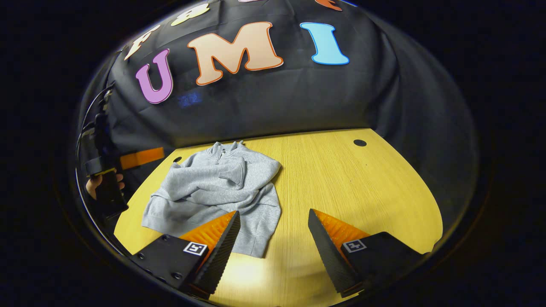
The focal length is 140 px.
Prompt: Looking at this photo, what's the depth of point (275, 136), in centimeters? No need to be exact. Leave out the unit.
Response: 65

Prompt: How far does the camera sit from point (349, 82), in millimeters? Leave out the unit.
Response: 445

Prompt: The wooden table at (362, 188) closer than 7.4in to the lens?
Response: no

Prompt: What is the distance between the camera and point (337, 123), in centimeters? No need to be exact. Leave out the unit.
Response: 58

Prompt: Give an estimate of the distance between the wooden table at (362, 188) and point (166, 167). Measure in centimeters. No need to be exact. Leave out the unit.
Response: 84

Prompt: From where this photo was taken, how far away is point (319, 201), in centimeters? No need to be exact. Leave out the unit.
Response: 30

